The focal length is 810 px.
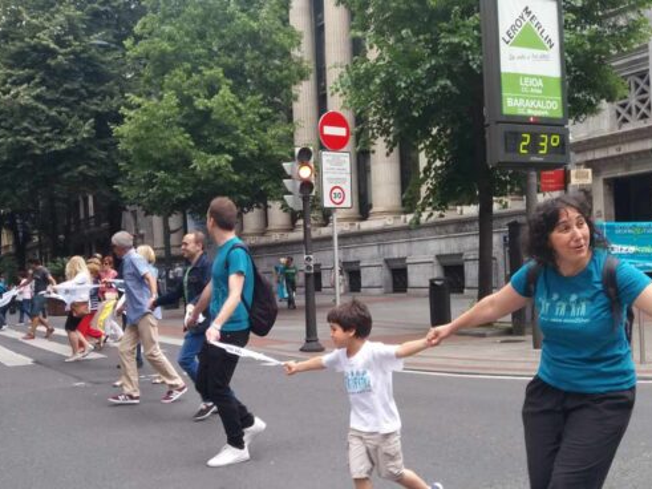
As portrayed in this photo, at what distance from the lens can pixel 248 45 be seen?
83.0 ft

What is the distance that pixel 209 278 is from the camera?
772cm

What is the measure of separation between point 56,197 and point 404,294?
16960mm

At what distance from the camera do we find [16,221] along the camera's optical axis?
53.1 metres

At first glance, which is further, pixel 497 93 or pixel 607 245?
pixel 497 93

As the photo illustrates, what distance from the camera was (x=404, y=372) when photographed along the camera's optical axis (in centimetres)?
1039

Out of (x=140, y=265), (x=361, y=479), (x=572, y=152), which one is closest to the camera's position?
(x=361, y=479)

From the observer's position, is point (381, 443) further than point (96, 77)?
No

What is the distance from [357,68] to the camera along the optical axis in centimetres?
1535

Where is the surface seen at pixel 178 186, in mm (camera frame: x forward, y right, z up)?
(23711, -4336, 1699)

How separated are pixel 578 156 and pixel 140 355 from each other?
1402 cm

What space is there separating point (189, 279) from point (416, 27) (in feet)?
29.1

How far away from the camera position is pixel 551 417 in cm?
338

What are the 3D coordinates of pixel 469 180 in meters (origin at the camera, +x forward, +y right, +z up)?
(16.34, 2.87, 1.29)

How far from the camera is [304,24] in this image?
33895 mm

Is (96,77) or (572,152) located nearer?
(572,152)

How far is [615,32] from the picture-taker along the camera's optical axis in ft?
48.6

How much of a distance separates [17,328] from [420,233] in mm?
13541

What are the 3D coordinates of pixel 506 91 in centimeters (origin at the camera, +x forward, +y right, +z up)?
(1190, 263, 223)

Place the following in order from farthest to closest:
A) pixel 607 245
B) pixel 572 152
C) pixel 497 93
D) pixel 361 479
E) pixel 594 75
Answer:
pixel 572 152 > pixel 594 75 > pixel 497 93 > pixel 361 479 > pixel 607 245

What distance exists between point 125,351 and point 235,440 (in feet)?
9.41

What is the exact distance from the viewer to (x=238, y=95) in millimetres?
25453

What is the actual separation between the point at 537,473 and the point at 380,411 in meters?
1.06
